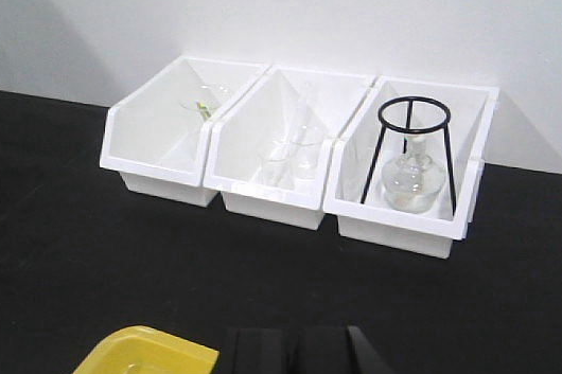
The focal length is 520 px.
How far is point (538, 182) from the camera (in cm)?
69.5
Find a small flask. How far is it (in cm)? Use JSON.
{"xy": [413, 179], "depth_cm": 65.4}
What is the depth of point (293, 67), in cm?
76.4
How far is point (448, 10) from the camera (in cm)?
63.3
